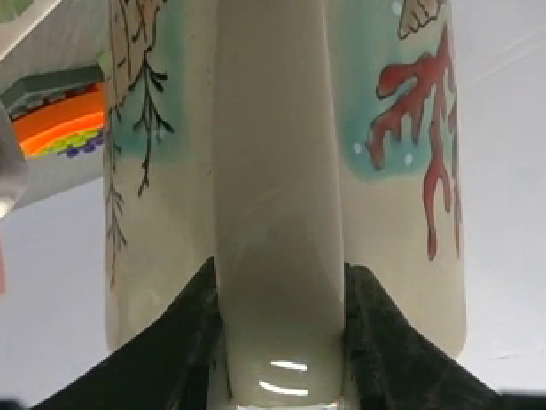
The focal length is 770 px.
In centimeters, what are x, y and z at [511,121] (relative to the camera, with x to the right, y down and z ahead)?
(17.4, -6.1, 55.1)

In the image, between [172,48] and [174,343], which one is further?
[172,48]

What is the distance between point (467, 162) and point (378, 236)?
0.473 meters

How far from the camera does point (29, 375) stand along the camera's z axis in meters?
0.871

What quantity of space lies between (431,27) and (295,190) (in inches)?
2.36

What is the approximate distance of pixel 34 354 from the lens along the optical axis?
2.875ft

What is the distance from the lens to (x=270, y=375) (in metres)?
0.121

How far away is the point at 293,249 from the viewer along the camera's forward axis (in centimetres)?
12.2

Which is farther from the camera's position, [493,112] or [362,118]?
[493,112]

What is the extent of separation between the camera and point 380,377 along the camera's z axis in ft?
0.279

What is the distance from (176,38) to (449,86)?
6.1 centimetres

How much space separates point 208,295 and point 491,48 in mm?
467

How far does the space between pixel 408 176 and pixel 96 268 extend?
798 millimetres

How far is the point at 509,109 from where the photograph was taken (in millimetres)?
545

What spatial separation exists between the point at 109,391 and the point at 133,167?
0.085 meters

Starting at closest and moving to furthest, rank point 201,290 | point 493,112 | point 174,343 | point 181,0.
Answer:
1. point 174,343
2. point 201,290
3. point 181,0
4. point 493,112

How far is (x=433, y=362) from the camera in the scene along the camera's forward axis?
0.089m

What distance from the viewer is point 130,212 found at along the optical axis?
160 millimetres

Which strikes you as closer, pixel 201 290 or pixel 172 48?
pixel 201 290

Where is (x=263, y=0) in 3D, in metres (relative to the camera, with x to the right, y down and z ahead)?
(-0.002, -0.035, 0.129)

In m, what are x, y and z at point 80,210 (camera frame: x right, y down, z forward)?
(-0.227, 0.005, 0.919)

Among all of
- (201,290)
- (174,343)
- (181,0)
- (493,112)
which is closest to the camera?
(174,343)

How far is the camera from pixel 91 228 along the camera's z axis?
3.022ft
